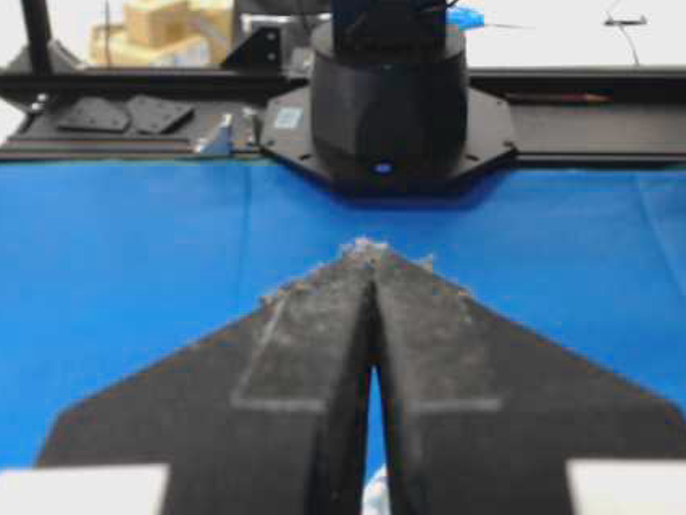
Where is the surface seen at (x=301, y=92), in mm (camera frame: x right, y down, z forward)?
(-37, -144, 917)

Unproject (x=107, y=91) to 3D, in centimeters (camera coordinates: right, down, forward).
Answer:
(-21.5, -15.2, 96.1)

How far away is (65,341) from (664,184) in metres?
0.454

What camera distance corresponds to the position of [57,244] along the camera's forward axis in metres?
0.726

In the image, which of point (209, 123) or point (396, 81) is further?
point (209, 123)

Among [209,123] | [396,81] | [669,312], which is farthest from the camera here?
[209,123]

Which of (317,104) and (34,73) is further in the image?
(34,73)

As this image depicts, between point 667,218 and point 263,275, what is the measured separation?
0.295 meters

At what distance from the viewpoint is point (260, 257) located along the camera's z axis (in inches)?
27.94

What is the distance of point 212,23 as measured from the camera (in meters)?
2.334

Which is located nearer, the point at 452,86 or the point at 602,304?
the point at 602,304

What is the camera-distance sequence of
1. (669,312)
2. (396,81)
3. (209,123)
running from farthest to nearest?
(209,123) → (396,81) → (669,312)

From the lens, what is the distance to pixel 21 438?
1.838 feet

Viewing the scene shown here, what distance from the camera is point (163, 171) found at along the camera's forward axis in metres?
0.815

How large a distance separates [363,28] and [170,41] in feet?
5.403

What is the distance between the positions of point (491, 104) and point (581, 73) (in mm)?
118

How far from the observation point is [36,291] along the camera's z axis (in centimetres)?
67.8

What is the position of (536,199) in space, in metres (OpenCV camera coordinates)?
(0.144, -0.043, 0.778)

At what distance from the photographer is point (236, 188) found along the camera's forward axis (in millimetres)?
795

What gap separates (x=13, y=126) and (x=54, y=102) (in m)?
0.042

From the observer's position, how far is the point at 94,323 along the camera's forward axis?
2.124ft

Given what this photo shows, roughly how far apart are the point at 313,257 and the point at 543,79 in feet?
1.166

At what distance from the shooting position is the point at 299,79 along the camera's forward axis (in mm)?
958
